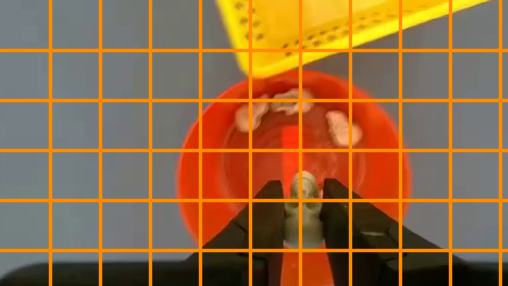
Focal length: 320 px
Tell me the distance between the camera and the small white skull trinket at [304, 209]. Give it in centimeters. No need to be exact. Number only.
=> 10
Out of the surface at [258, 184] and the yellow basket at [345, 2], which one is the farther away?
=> surface at [258, 184]
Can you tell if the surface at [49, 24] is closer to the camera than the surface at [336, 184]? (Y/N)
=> N.
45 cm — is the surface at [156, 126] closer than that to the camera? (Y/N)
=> Y.
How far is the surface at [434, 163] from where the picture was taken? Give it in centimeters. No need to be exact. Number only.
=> 19
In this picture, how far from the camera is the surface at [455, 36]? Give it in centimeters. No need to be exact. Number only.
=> 18
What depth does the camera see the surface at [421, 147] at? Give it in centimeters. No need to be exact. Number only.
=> 19
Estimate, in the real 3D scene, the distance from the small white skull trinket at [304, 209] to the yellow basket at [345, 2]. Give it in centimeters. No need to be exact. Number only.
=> 13
